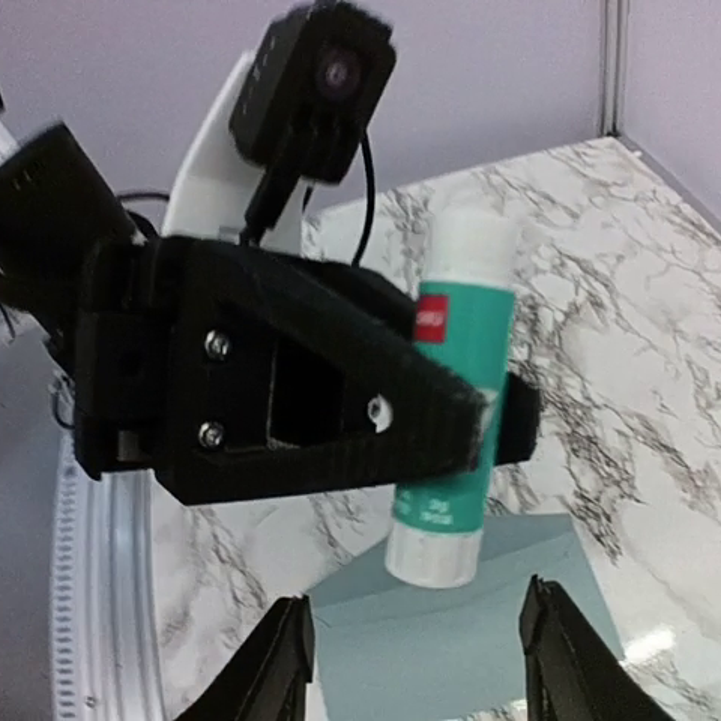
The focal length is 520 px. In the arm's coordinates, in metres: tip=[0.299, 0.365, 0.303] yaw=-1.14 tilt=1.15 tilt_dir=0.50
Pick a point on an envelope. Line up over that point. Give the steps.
Envelope: pixel (403, 652)
Spot straight below the gripper: (464, 686)
Gap right in the image ≈ -0.044 m
Gap up in the image ≈ 0.028 m
Image right, in the arm's axes = (cos(yaw), sin(yaw)) = (cos(-1.14), sin(-1.14)) = (0.418, -0.909)
Image up, in the arm's axes = (-sin(yaw), cos(yaw)) = (0.909, 0.418)
Move = gap right × image right + gap up × image up = -0.044 × (0.418, -0.909) + 0.028 × (0.909, 0.418) = (0.007, 0.052) m
Goal = tip + move = (0.299, 0.365) + (0.007, 0.052) = (0.306, 0.417) m
Length of the move = √(0.007² + 0.052²) = 0.052 m
Lined up already (within 0.02 m)? 0.052 ≥ 0.02, so no
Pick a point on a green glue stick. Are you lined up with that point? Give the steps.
Green glue stick: pixel (466, 296)
Spot straight below the gripper: (464, 686)
Gap right in the image ≈ 0.017 m
Gap up in the image ≈ 0.048 m
Image right, in the arm's axes = (cos(yaw), sin(yaw)) = (cos(-1.14), sin(-1.14)) = (0.418, -0.909)
Image up, in the arm's axes = (-sin(yaw), cos(yaw)) = (0.909, 0.418)
Move = gap right × image right + gap up × image up = 0.017 × (0.418, -0.909) + 0.048 × (0.909, 0.418) = (0.051, 0.005) m
Goal = tip + move = (0.299, 0.365) + (0.051, 0.005) = (0.350, 0.370) m
Length of the move = √(0.051² + 0.005²) = 0.051 m
Lined up (within 0.02 m)? 0.051 ≥ 0.02, so no
